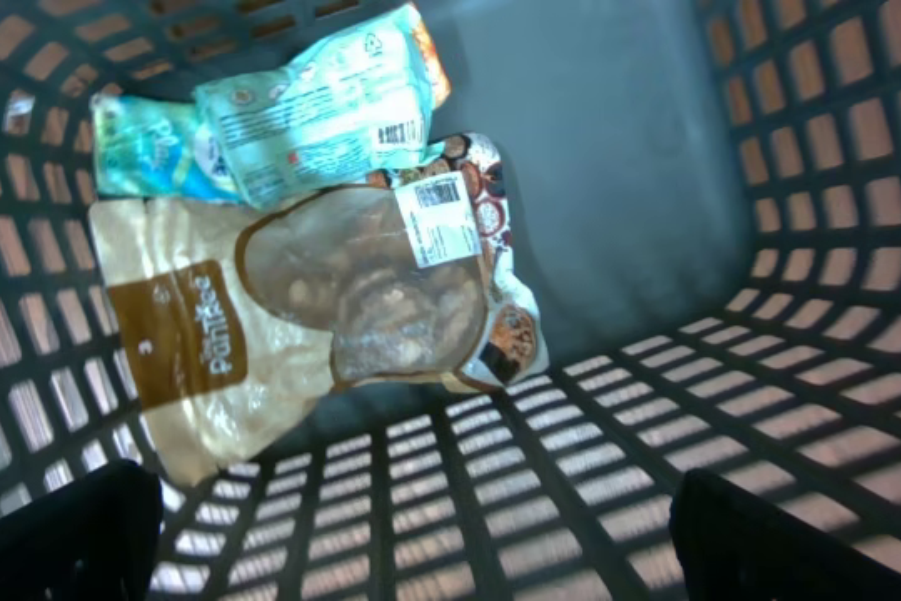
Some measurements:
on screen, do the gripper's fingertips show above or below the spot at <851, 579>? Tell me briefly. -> In the 2D image, the gripper's fingertips are above the spot at <851, 579>.
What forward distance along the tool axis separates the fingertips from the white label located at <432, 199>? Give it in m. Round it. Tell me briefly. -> 0.22m in the pointing direction.
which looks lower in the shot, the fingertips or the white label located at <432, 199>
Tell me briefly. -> The fingertips are lower in the shot.
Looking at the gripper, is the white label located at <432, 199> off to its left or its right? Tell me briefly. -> Right!
